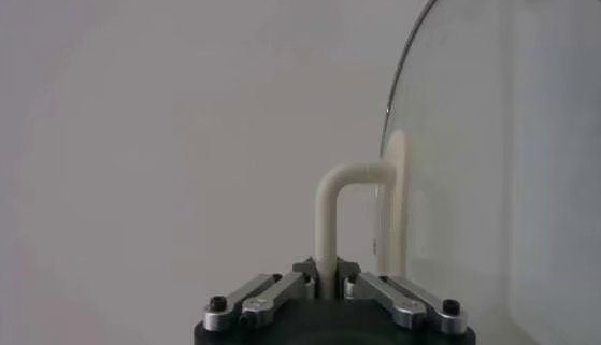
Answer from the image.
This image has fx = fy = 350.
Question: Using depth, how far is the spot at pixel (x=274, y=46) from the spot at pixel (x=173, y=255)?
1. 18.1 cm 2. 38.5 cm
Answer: 2

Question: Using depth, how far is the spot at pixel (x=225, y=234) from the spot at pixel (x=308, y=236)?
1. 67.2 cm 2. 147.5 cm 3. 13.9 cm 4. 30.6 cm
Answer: 3

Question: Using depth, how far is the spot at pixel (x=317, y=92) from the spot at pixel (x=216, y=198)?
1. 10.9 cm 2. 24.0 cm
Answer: 2

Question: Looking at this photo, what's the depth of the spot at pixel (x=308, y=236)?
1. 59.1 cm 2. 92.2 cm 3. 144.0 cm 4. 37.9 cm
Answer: 1

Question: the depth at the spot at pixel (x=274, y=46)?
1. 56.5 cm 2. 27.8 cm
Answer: 1

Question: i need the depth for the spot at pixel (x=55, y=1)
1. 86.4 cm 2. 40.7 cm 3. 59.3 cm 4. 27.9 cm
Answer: 3

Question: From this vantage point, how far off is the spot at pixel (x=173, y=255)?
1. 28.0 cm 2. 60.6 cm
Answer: 2

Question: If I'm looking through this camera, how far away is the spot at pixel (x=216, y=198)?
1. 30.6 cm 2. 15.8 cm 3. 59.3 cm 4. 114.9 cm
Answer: 3

